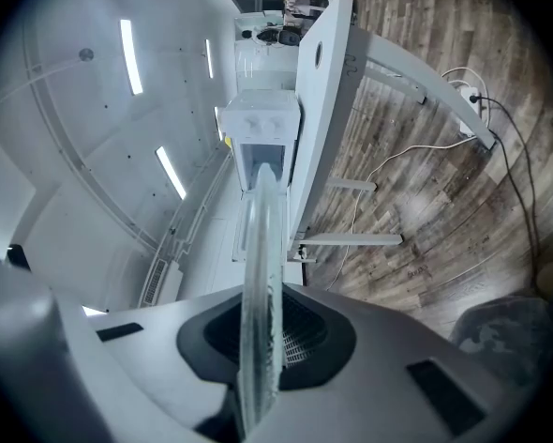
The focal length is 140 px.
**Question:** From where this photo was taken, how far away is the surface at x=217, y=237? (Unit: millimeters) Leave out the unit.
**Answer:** 3667

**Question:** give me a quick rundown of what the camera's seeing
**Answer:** It's a fisheye view turned on its side, with a pale translucent piece sticking out from the gripper in the foreground. Beyond it is a white box-shaped unit with an open front, next to a white table. There's wood-look flooring on one side and a ceiling with strip lights on the other.

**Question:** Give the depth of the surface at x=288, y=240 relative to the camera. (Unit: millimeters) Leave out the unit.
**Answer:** 671

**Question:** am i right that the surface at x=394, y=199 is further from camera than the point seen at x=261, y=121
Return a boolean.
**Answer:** True

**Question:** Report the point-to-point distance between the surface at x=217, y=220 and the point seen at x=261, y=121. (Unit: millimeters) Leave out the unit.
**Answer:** 3944

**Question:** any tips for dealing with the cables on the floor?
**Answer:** Lift them by hand and route them away from where people walk, without yanking on the plugs.

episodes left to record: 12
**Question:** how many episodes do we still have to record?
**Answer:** There are 12 episodes left to record.

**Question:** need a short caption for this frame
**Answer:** Sideways wrist-cam view of a bright room with a white boxy unit standing open ahead of the gripper.

